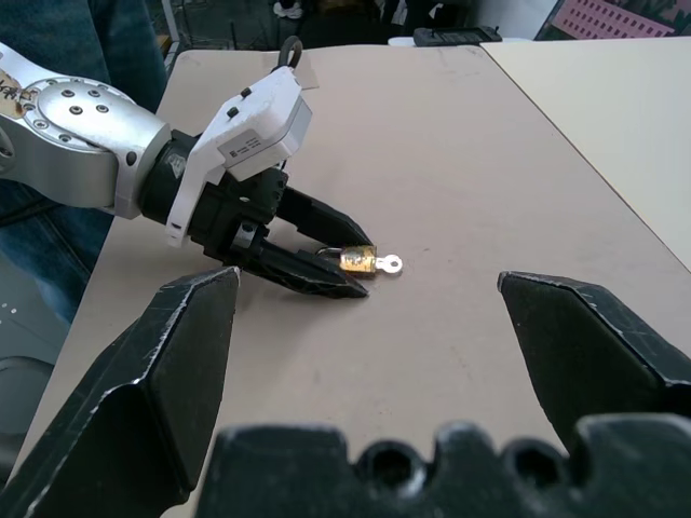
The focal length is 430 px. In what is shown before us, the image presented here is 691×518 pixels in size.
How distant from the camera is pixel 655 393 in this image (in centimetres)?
5.9

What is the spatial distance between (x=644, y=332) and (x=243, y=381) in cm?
19.1

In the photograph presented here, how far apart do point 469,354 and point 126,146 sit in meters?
0.21

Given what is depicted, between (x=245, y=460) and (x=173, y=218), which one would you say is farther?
(x=173, y=218)

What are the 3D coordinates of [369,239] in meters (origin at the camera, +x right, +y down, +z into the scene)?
(0.019, -0.011, 0.300)

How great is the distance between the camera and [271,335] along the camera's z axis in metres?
0.24

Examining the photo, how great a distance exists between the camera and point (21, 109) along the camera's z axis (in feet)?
0.66

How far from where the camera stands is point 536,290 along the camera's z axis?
86mm

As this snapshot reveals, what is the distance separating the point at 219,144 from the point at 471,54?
1.603 feet

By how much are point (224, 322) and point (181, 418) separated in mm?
28

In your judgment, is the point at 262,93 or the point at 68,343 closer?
the point at 262,93

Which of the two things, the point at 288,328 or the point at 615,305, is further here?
the point at 288,328

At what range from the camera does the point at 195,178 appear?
0.21 metres

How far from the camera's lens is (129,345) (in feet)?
0.21

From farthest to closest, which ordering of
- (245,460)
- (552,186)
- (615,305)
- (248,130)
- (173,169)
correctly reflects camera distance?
(552,186) > (173,169) > (248,130) > (615,305) > (245,460)

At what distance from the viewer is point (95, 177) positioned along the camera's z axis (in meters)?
0.21

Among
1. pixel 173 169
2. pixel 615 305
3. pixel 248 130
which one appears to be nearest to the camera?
pixel 615 305

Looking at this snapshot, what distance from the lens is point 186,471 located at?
66mm

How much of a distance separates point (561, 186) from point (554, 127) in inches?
4.24

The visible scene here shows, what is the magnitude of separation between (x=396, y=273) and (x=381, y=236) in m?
0.04

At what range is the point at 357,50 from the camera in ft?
1.86

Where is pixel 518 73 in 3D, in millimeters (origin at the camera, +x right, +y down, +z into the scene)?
(217, -223, 525)

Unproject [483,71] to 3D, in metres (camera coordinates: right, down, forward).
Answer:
(0.174, -0.227, 0.530)
